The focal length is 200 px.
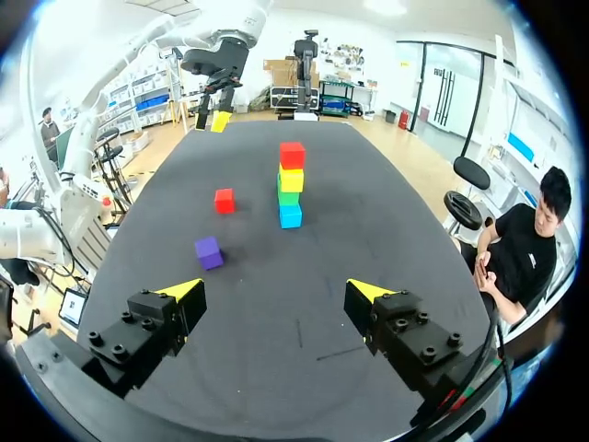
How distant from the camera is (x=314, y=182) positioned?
16.00 inches

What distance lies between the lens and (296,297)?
22.4cm

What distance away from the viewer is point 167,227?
0.993ft

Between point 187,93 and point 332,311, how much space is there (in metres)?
4.592

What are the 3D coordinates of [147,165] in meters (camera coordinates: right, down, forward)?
(-1.828, -0.670, 2.119)

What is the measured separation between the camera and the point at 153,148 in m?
2.519

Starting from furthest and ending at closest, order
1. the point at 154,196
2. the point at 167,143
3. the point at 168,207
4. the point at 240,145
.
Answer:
1. the point at 167,143
2. the point at 240,145
3. the point at 154,196
4. the point at 168,207

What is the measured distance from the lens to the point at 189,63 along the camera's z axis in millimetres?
221

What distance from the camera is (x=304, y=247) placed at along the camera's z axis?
283 mm

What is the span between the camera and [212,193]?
1.226 feet

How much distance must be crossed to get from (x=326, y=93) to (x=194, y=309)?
441.0 centimetres

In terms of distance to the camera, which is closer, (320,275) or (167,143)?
(320,275)

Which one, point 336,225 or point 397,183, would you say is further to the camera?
point 397,183

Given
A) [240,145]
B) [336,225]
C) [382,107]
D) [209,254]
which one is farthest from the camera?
[382,107]

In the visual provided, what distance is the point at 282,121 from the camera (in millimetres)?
730

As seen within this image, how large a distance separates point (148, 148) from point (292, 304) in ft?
11.351

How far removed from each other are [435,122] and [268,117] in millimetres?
3633

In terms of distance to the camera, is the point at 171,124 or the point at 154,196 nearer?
the point at 154,196

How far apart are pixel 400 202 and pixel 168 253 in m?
0.455

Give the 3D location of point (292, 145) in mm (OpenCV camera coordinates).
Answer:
(14, -98, 265)

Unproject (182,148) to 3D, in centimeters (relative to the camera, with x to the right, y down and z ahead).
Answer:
(-32.5, -21.4, 54.8)

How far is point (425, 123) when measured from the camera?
10.447 feet

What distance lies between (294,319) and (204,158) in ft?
1.495
